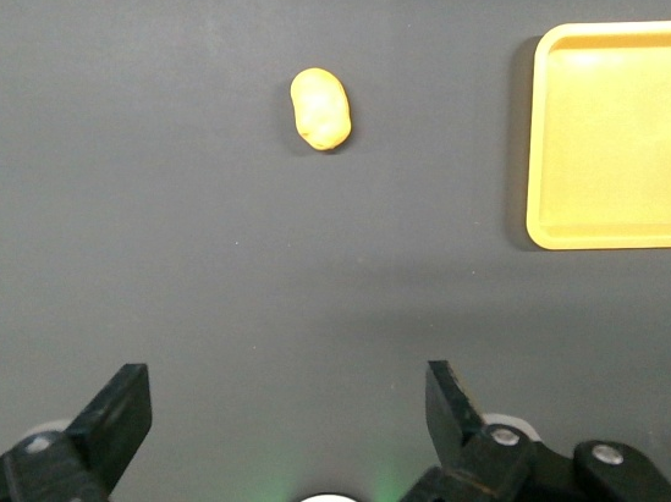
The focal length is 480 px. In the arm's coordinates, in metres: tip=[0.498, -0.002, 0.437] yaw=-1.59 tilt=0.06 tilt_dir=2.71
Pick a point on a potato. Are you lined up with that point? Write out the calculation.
Potato: at (322, 109)
Where the gripper would land: (319, 213)
Error right in the image ≈ 0.007 m
Error up in the image ≈ 0.126 m
Image right, in the arm's axes = (cos(yaw), sin(yaw)) = (cos(-1.59), sin(-1.59)) = (-0.019, -1.000)
Image up, in the arm's axes = (-sin(yaw), cos(yaw)) = (1.000, -0.019)
Move = error right × image right + error up × image up = 0.007 × (-0.019, -1.000) + 0.126 × (1.000, -0.019) = (0.126, -0.009) m
New position = tip + move = (0.498, -0.002) + (0.126, -0.009) = (0.624, -0.011) m
Distance to move = √(0.126² + (-0.009)²) = 0.126 m
Lined up (within 0.02 m)? 0.126 ≥ 0.02, so no
